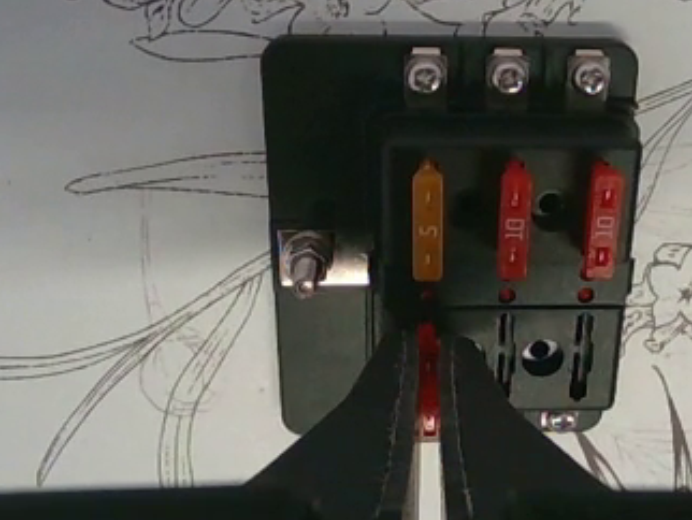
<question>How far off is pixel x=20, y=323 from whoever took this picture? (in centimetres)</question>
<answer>18.6 cm</answer>
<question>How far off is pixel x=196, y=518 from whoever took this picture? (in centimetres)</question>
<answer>3.5 cm</answer>
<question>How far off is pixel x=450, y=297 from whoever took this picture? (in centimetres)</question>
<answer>15.6 cm</answer>
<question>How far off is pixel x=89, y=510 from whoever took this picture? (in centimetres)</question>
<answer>3.6 cm</answer>
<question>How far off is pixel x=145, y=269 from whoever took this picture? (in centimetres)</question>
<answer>17.9 cm</answer>
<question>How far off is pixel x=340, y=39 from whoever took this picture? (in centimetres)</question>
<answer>15.5 cm</answer>
